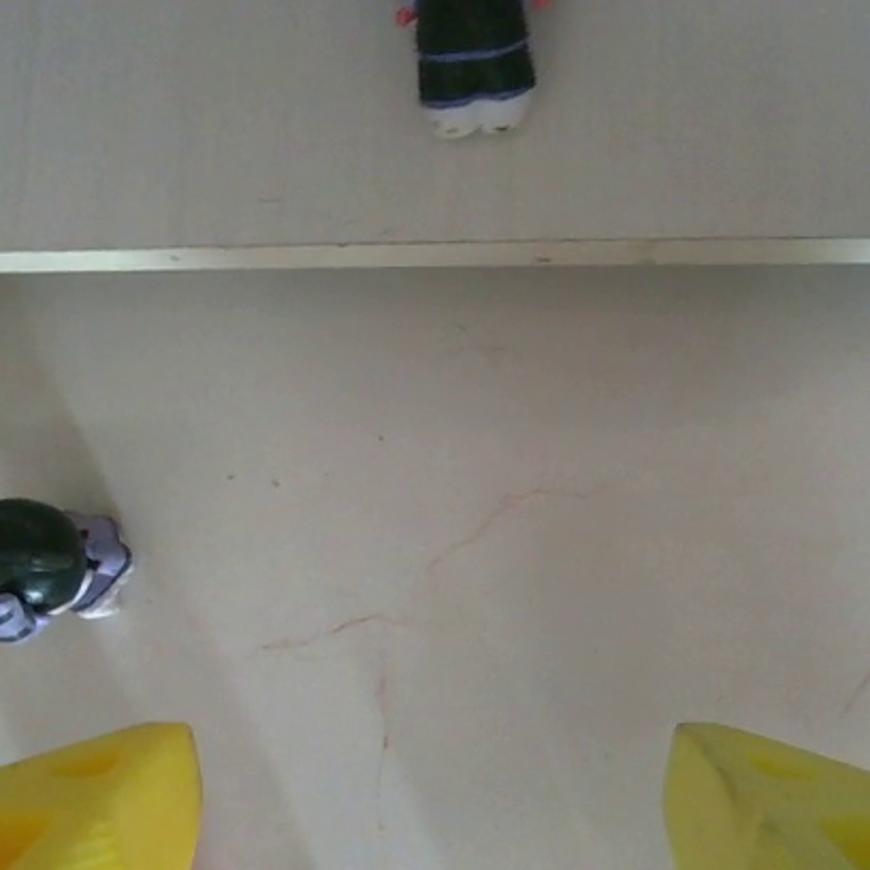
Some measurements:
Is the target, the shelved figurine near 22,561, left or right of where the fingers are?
left

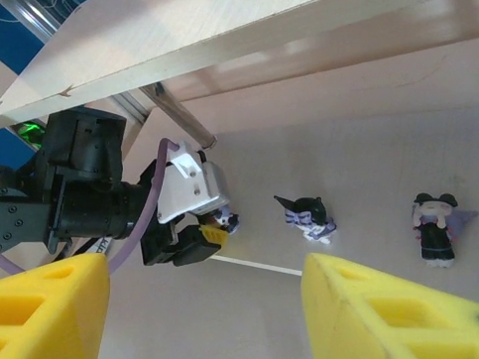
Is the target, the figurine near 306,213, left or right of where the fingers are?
right

